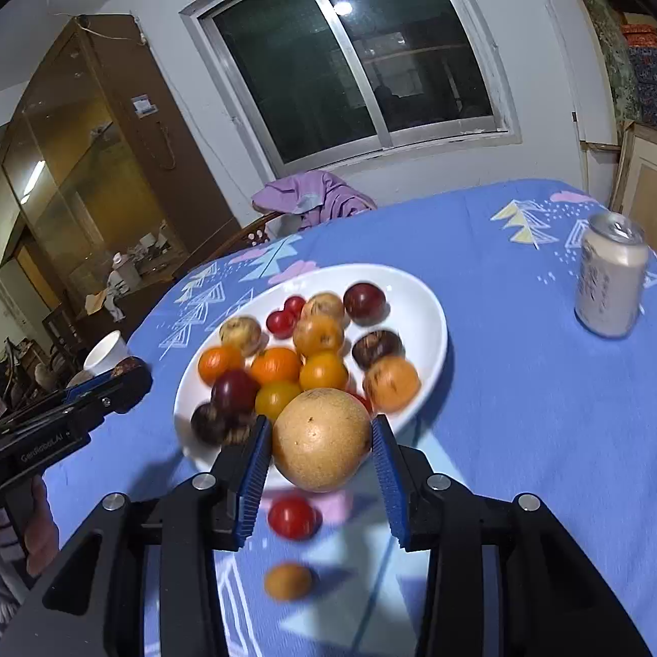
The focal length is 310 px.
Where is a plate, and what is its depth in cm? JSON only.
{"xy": [415, 318], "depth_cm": 26.2}
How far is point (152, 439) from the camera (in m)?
0.305
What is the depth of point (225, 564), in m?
0.174
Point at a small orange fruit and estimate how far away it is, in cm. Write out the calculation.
Location: (215, 361)
Opposite edges: (198, 373), (239, 349)
Apparent span = sqrt((239 - 198)^2 + (373 - 349)^2) = 48 px
Physical span: about 4.5 cm
Distance = focal length * physical span / apparent span = 310 * 4.5 / 48 = 29.1 cm
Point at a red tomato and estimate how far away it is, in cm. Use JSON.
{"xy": [291, 516], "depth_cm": 16.8}
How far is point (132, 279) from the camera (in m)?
1.206
